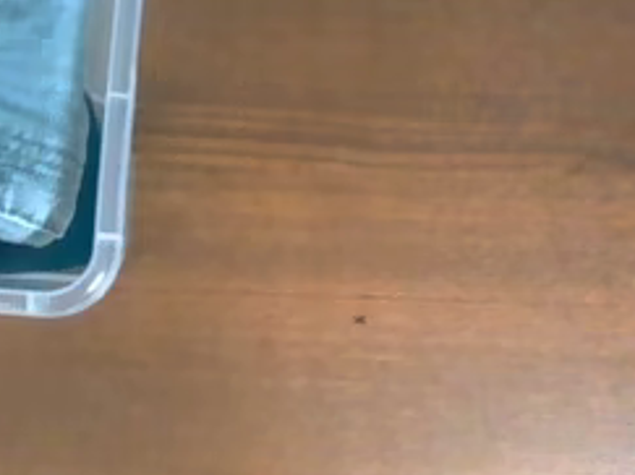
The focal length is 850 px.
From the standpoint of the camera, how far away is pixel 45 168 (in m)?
0.356

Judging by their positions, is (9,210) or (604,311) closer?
(9,210)

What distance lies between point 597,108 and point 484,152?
68mm

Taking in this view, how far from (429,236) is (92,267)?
0.209 m

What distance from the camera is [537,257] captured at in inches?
18.68

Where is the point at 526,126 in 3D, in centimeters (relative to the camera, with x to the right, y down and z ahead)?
(11.5, -6.2, 48.2)

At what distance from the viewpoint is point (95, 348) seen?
0.454 metres

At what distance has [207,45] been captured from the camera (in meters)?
0.475

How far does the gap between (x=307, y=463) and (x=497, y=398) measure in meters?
0.108

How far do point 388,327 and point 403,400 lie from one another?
0.040 metres

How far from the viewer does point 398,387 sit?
463 mm

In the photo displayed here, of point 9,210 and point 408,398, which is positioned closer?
point 9,210

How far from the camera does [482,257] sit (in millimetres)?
472

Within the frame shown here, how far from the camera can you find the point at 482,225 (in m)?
0.474

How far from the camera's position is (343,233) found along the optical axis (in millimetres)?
469

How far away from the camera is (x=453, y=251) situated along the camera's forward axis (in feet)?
1.548

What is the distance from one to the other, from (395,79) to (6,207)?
23.1 centimetres

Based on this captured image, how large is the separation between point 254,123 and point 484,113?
0.421 feet

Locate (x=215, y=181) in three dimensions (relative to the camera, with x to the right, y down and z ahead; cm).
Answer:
(-5.7, -3.1, 46.8)

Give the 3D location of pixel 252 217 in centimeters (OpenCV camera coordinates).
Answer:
(-3.7, -1.1, 46.7)

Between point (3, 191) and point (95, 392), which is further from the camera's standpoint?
point (95, 392)
